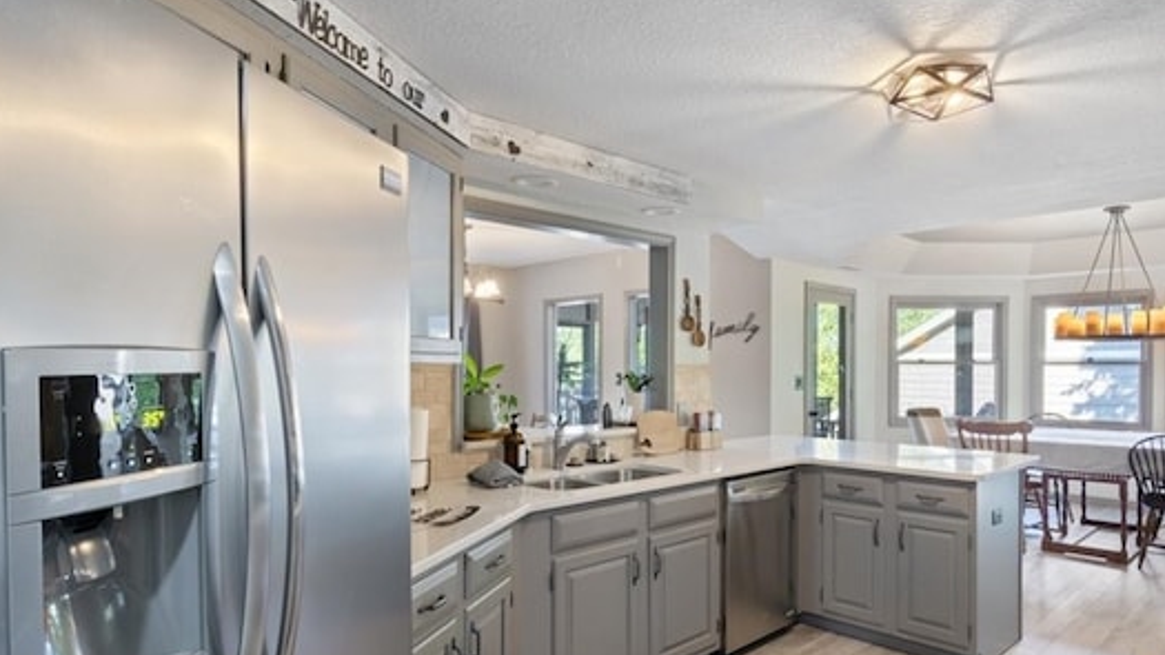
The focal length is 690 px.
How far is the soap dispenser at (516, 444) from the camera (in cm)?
310.0
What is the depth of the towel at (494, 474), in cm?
283.4
